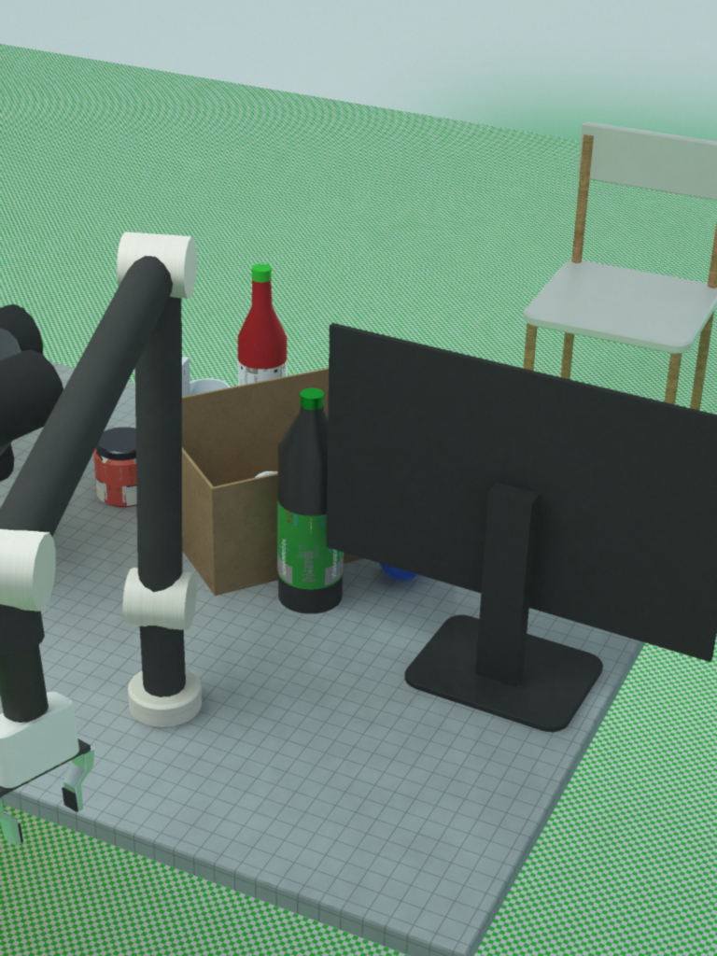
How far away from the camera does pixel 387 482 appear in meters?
2.01

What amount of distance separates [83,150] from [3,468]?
15.150ft

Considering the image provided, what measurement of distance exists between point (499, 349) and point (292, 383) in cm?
268.5

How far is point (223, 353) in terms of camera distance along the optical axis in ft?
16.29

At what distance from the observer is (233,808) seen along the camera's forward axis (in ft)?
6.04

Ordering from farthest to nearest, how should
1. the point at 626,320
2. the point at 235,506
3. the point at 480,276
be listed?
the point at 480,276
the point at 626,320
the point at 235,506

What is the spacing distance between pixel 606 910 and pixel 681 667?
2.602 ft

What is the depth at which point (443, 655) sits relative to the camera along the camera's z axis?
208.4 centimetres

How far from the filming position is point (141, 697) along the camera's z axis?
1956 millimetres

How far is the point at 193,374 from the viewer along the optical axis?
4836 mm

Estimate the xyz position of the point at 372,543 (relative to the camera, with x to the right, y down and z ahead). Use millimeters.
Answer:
(19, 84, 2068)

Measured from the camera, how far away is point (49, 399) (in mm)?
2008

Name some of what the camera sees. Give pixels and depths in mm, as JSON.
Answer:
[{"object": "bottle", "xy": [306, 513], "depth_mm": 2095}]

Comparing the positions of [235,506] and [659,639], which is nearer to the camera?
[659,639]

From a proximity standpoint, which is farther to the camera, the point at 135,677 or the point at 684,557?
the point at 135,677

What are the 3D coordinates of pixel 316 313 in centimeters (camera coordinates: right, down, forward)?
(-13.7, -53.3, 523.4)

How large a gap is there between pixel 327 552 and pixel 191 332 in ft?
9.99

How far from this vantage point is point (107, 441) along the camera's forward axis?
2377mm
